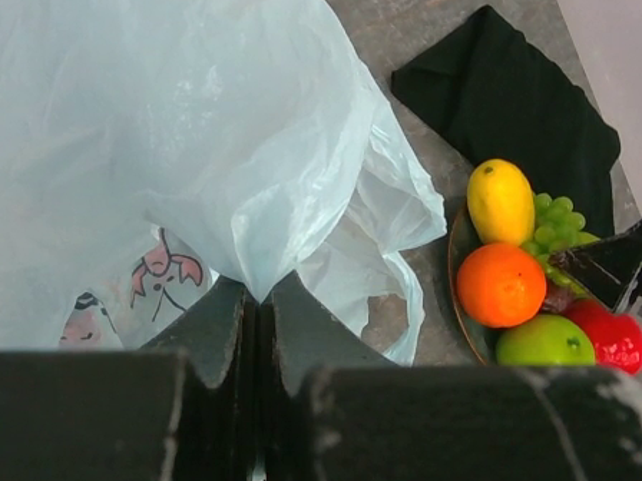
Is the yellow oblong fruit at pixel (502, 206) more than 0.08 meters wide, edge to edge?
nope
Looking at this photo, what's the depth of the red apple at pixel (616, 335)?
approx. 51.4 centimeters
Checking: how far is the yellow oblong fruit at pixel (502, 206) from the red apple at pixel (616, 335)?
approx. 16.3 centimeters
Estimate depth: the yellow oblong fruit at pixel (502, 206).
approx. 50.9 centimeters
